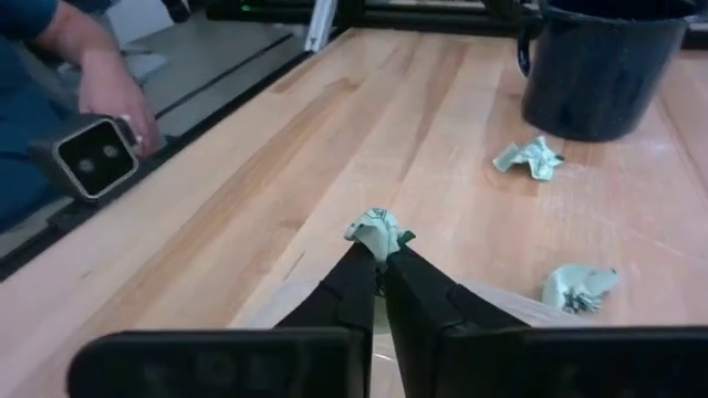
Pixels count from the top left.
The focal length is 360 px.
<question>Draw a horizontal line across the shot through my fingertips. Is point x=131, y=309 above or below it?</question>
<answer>Below</answer>
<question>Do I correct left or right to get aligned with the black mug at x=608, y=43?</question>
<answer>Right</answer>
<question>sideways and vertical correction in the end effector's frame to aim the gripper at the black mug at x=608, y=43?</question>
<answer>156 mm right, then 67 mm up</answer>
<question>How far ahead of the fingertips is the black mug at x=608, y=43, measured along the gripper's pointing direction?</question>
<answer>157 mm</answer>
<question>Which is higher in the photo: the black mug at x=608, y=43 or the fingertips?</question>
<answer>The black mug at x=608, y=43</answer>
